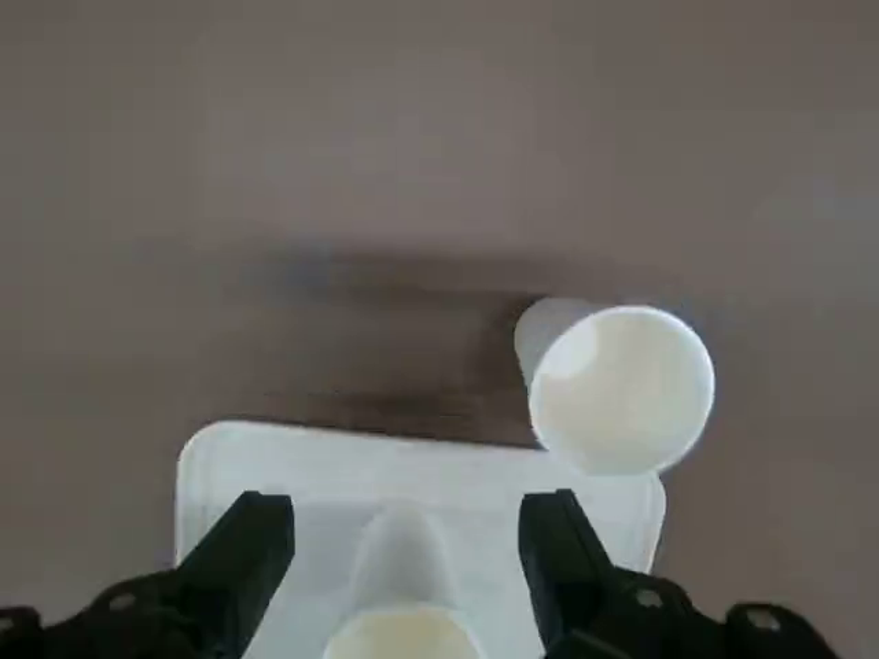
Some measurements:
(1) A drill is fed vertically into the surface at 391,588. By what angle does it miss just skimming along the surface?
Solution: 14 degrees
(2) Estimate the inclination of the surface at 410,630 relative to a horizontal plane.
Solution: 17 degrees
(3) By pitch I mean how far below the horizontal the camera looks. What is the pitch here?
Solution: 78 degrees
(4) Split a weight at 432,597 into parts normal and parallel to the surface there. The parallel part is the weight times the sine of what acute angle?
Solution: 77 degrees
